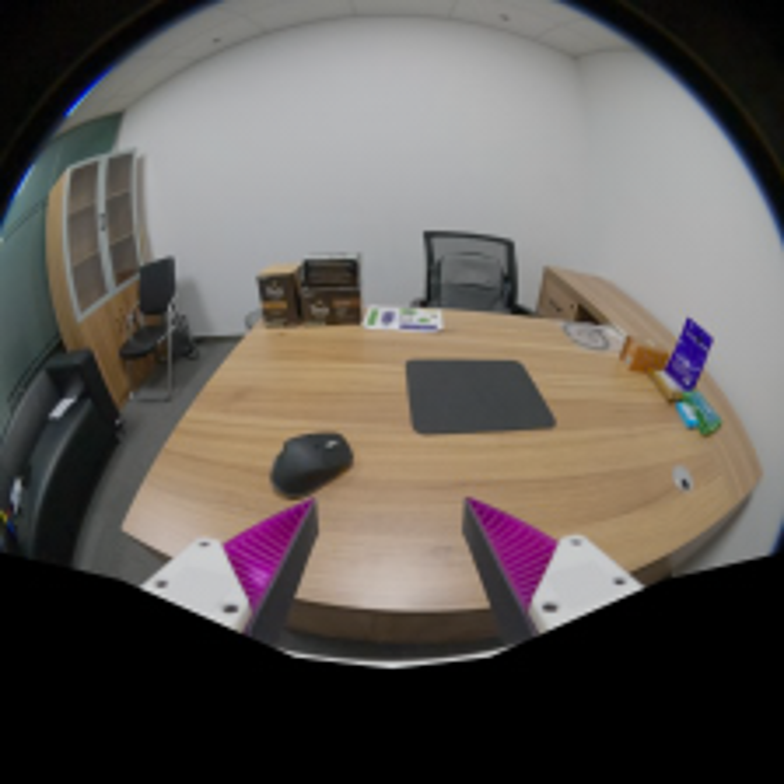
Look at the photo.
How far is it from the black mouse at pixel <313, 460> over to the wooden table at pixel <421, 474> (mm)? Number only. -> 146
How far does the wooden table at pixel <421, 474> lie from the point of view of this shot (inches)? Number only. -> 16.0
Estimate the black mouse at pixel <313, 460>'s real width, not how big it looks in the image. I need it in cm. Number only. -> 6.8
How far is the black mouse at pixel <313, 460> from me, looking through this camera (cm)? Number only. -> 37.1
